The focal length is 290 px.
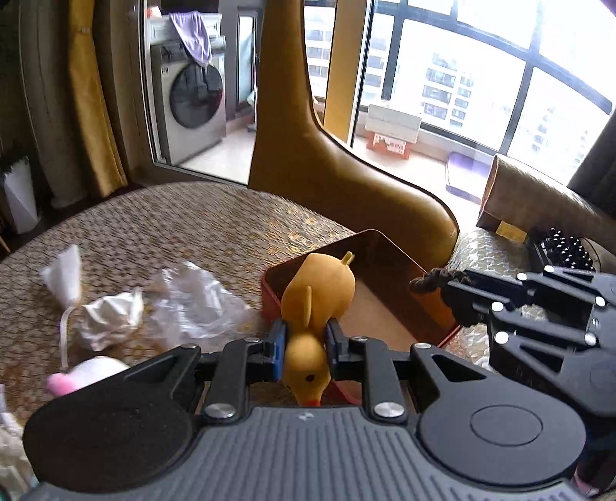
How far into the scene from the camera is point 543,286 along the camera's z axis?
0.13 metres

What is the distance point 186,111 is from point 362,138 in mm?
1358

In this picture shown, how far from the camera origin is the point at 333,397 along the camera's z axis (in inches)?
9.11

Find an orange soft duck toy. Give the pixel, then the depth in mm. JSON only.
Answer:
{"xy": [320, 293], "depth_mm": 138}

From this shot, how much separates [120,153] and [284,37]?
1224 millimetres

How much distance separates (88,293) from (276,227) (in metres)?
0.32

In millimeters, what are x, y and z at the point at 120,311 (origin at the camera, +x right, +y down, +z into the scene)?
(-215, 65, 281)

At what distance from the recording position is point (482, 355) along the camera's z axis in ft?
1.22

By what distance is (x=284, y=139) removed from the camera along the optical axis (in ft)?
2.40

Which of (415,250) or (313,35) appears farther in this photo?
(313,35)

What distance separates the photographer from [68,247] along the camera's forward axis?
1.299 feet

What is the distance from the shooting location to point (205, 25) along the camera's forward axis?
4.288ft

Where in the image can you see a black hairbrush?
(566,251)

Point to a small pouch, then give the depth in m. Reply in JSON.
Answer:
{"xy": [64, 276], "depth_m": 0.325}

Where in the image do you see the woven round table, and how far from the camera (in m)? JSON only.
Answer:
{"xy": [173, 227], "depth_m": 0.455}

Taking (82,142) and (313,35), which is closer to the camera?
(82,142)

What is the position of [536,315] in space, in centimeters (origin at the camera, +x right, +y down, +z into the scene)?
(45.8, 11.6, 42.3)

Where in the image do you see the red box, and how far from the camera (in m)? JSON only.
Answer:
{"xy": [389, 316], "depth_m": 0.362}

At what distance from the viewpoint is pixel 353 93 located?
2.625 feet

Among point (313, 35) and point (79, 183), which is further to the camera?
point (313, 35)

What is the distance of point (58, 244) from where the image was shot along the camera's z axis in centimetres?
39.9

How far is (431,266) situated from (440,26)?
6.732ft

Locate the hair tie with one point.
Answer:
[435,279]
